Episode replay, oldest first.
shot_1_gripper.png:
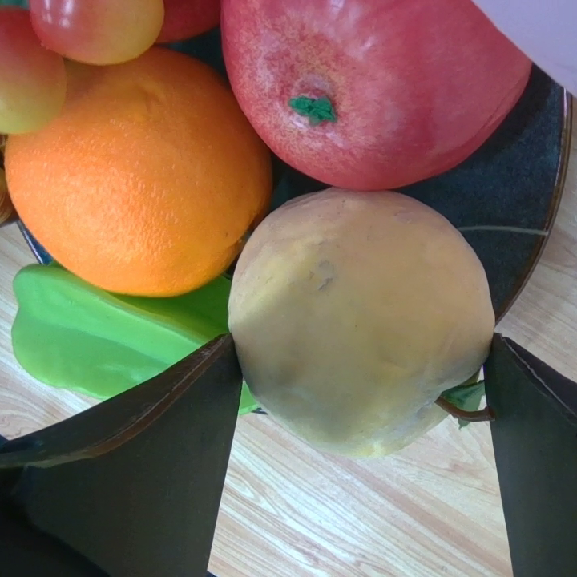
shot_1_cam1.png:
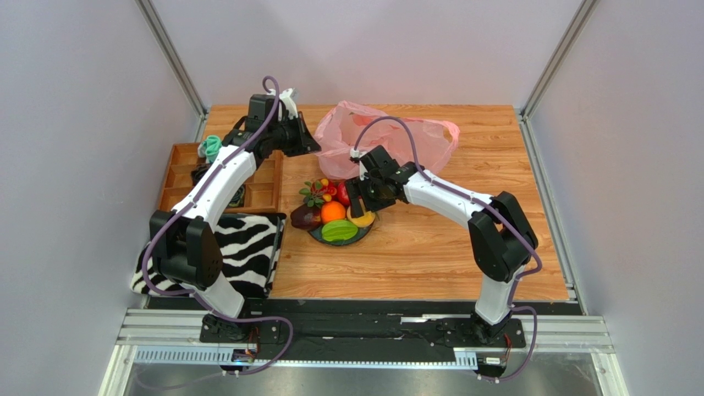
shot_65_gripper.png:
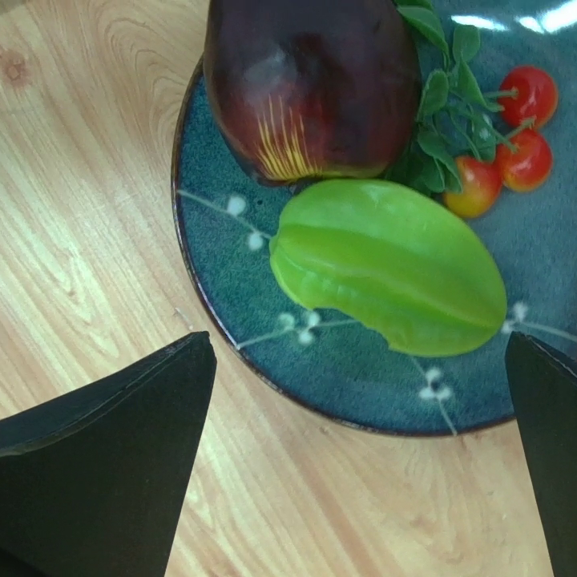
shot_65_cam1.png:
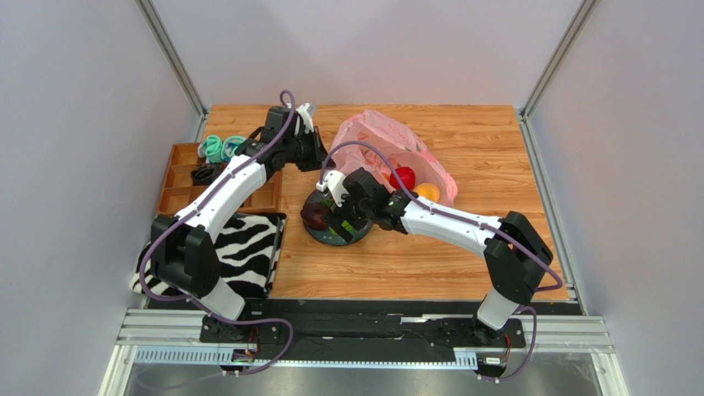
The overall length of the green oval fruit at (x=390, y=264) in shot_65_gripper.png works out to 0.098 m.
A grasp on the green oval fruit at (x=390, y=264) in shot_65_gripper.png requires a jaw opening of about 0.053 m.
